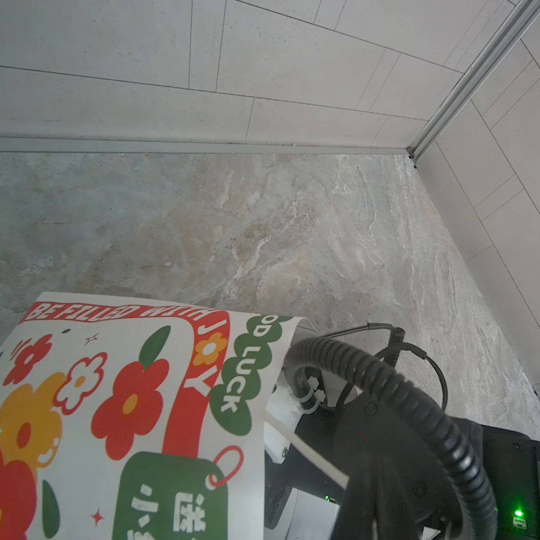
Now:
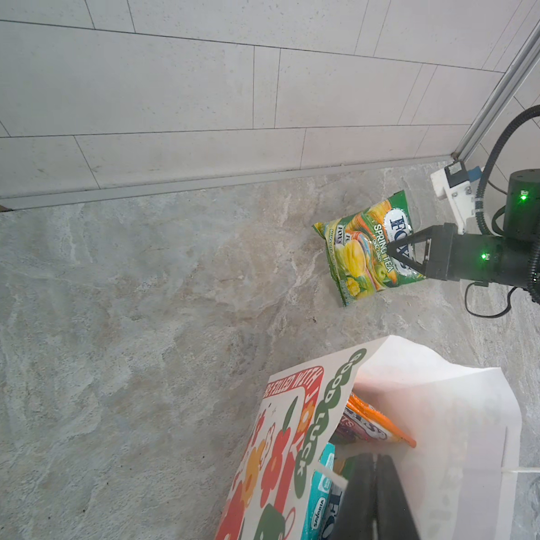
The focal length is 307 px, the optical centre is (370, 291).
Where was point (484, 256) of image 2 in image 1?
moved
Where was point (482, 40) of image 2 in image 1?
[447, 36]
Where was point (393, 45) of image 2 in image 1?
[357, 21]
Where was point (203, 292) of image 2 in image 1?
[117, 280]
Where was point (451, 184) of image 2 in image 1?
moved
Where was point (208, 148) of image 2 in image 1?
[129, 104]
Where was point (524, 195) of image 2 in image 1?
moved
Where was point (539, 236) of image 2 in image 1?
moved
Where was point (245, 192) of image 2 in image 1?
[176, 163]
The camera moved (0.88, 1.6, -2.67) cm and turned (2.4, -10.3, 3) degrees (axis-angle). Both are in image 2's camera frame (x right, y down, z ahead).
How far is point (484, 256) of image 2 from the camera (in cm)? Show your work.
Match in image 1: it moved, so can't triangulate
Depth by eye ≈ 39.1 cm
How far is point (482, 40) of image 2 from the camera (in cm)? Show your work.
Match in image 1: (447, 36)
Lens distortion: small, but non-square pixels can throw off triangulation
Depth by eye ≈ 57.9 cm
